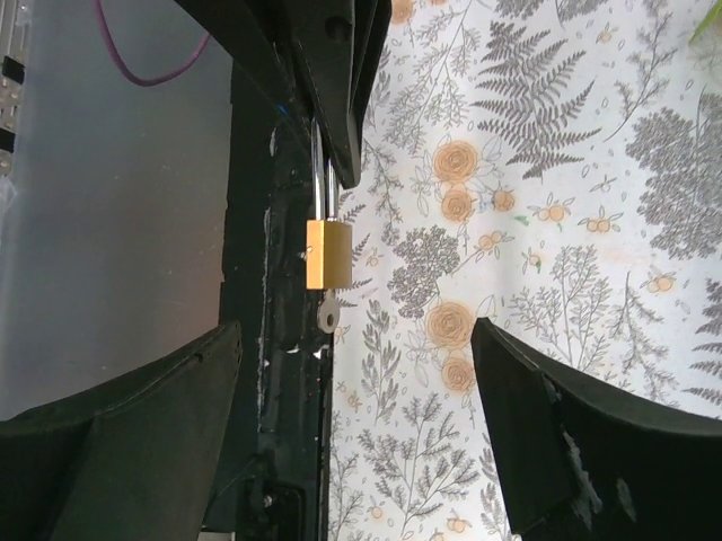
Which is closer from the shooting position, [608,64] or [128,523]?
[128,523]

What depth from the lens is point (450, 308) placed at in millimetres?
383

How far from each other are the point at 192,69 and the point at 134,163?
5.33 inches

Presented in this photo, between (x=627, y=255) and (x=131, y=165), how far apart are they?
546mm

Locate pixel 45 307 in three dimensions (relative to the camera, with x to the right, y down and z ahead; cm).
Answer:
(-40.7, 4.1, 56.5)

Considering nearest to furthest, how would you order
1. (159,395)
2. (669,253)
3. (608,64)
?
(159,395) < (669,253) < (608,64)

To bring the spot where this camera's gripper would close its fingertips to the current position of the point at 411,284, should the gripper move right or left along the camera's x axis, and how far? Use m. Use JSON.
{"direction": "right", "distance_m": 0.046}

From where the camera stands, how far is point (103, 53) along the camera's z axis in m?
0.596

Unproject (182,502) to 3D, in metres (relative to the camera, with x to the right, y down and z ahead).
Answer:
(-0.042, 0.053, 0.102)

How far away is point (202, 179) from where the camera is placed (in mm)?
500

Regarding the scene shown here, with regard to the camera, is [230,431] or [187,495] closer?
[187,495]

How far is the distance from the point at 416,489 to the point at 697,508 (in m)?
0.349

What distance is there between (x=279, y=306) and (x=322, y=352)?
0.065 metres

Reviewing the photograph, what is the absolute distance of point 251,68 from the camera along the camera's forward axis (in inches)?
5.82

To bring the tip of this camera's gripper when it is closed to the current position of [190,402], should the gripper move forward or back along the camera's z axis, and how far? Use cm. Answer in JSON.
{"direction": "back", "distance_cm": 4.3}

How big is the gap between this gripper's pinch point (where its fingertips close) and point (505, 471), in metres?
0.061

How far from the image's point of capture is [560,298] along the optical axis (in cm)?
35.4

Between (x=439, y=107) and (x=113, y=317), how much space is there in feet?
1.422

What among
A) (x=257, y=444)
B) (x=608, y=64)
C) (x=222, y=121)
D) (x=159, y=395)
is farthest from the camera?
(x=222, y=121)

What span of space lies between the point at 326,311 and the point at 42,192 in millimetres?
613

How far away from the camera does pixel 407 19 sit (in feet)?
1.436

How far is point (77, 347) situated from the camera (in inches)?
21.03

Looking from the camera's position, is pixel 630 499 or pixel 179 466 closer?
pixel 630 499

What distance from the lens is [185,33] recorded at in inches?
21.46

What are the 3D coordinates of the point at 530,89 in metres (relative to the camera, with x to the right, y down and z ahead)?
(0.148, -0.163, 0.386)

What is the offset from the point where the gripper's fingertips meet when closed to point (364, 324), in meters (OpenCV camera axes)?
(0.005, 0.025, 0.258)

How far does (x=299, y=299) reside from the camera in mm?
437
